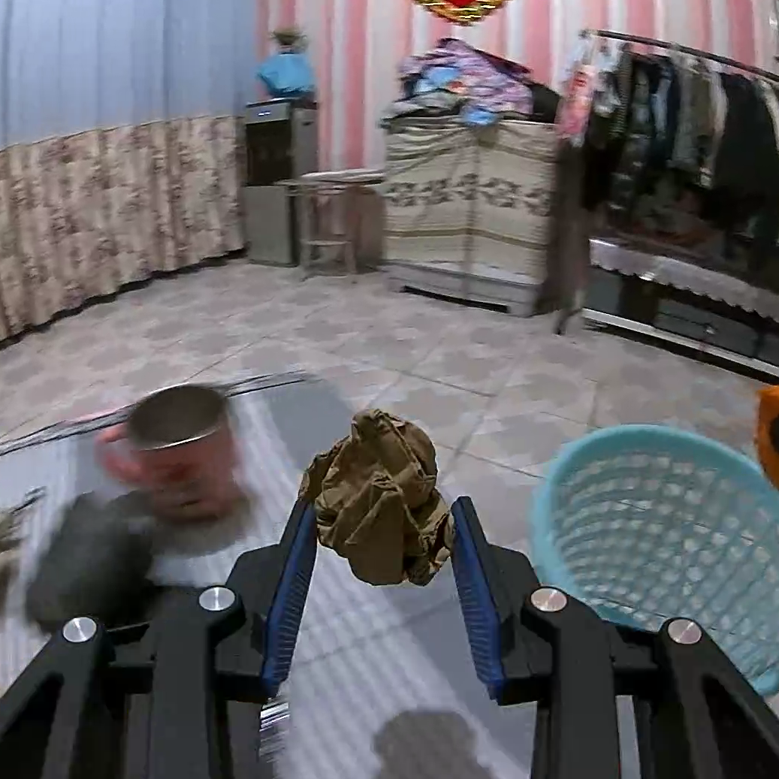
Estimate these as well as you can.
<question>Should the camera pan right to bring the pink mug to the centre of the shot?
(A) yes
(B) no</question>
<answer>B</answer>
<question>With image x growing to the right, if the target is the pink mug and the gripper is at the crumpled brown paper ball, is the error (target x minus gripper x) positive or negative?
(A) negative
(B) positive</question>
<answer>A</answer>
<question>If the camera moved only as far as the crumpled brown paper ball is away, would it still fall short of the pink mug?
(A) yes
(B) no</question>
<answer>A</answer>
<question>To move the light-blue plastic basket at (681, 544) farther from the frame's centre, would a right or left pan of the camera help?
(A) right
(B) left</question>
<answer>B</answer>
